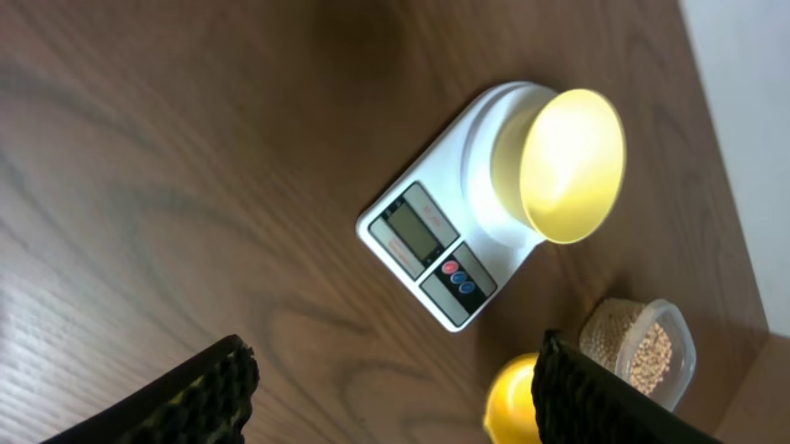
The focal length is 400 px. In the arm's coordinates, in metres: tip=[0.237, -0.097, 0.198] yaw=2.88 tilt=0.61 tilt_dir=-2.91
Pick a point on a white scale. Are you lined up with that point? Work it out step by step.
White scale: pixel (440, 230)
Going straight down, the gripper lands at: (235, 221)
Gap right in the image ~ 0.156 m
Gap up in the image ~ -0.016 m
Image right, in the arm's axes = (cos(yaw), sin(yaw)) = (cos(2.88), sin(2.88)) = (-0.966, 0.259)
Image up, in the arm's axes = (-sin(yaw), cos(yaw)) = (-0.259, -0.966)
Move = gap right * image right + gap up * image up = 0.156 * (-0.966, 0.259) + (-0.016) * (-0.259, -0.966) = (-0.147, 0.056) m
Target = tip + move = (0.237, -0.097) + (-0.147, 0.056) = (0.090, -0.041) m
Length of the move = sqrt((-0.147)**2 + 0.056**2) = 0.157 m
Lined up (within 0.02 m)? 0.157 >= 0.02, so no
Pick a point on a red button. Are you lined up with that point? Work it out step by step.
Red button: pixel (451, 265)
Going straight down, the gripper lands at: (235, 221)
Gap right in the image ~ 0.170 m
Gap up in the image ~ -0.050 m
Image right, in the arm's axes = (cos(yaw), sin(yaw)) = (cos(2.88), sin(2.88)) = (-0.966, 0.259)
Image up, in the arm's axes = (-sin(yaw), cos(yaw)) = (-0.259, -0.966)
Move = gap right * image right + gap up * image up = 0.170 * (-0.966, 0.259) + (-0.050) * (-0.259, -0.966) = (-0.151, 0.092) m
Target = tip + move = (0.237, -0.097) + (-0.151, 0.092) = (0.086, -0.005) m
Length of the move = sqrt((-0.151)**2 + 0.092**2) = 0.177 m
Lined up (within 0.02 m)? 0.177 >= 0.02, so no
